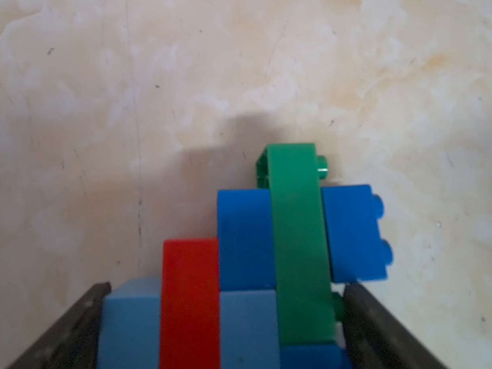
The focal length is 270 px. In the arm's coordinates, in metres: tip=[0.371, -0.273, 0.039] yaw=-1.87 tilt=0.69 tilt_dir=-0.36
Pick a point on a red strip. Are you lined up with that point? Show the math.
Red strip: pixel (190, 304)
Going straight down, the gripper lands at: (223, 279)
Gap right in the image ≈ -0.012 m
Gap up in the image ≈ 0.004 m
Image right, in the arm's axes = (cos(yaw), sin(yaw)) = (cos(-1.87), sin(-1.87)) = (-0.295, -0.956)
Image up, in the arm's axes = (-sin(yaw), cos(yaw)) = (0.956, -0.295)
Move = gap right · image right + gap up · image up = -0.012 · (-0.295, -0.956) + 0.004 · (0.956, -0.295) = (0.007, 0.010) m
Goal = tip + move = (0.371, -0.273) + (0.007, 0.010) = (0.378, -0.263) m
Length of the move = √(0.007² + 0.010²) = 0.012 m
Lined up (within 0.02 m)? 0.012 < 0.02, so yes
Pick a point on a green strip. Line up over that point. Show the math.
Green strip: pixel (295, 232)
Going straight down, the gripper lands at: (223, 279)
Gap right in the image ≈ 0.022 m
Gap up in the image ≈ 0.021 m
Image right, in the arm's axes = (cos(yaw), sin(yaw)) = (cos(-1.87), sin(-1.87)) = (-0.295, -0.956)
Image up, in the arm's axes = (-sin(yaw), cos(yaw)) = (0.956, -0.295)
Move = gap right · image right + gap up · image up = 0.022 · (-0.295, -0.956) + 0.021 · (0.956, -0.295) = (0.014, -0.027) m
Goal = tip + move = (0.371, -0.273) + (0.014, -0.027) = (0.385, -0.300) m
Length of the move = √(0.014² + (-0.027)²) = 0.030 m
Lined up already (within 0.02 m)? 0.030 ≥ 0.02, so no
